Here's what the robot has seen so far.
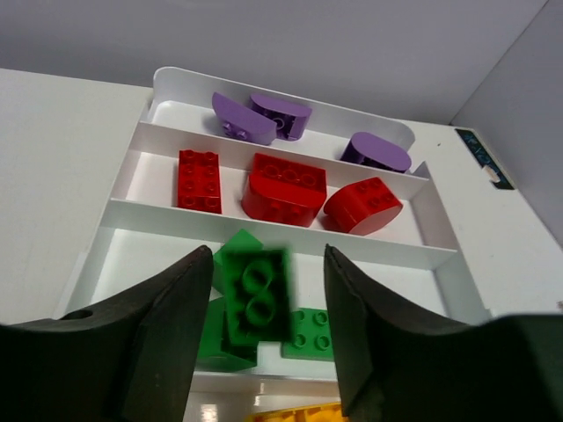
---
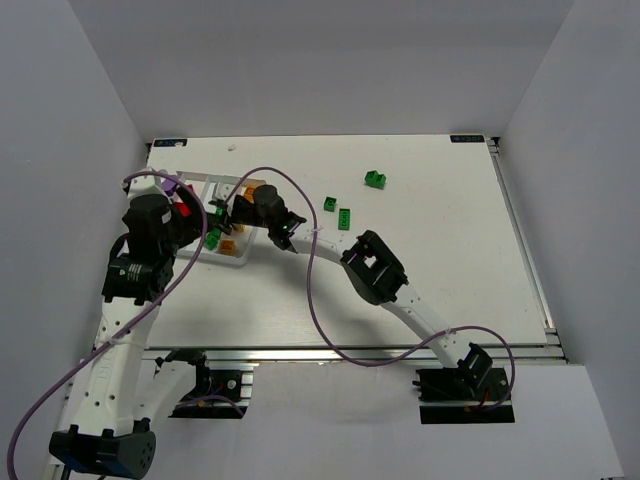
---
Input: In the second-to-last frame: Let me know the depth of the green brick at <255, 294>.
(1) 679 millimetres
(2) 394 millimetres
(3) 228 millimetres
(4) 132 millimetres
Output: 4
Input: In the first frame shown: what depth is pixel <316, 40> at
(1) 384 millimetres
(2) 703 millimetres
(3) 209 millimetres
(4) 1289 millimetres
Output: 1
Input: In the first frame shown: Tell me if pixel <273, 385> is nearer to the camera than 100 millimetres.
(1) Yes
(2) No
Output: 2
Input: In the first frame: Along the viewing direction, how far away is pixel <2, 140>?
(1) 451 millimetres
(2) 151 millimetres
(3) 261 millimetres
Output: 3
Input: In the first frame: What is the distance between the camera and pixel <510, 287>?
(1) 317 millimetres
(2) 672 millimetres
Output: 1
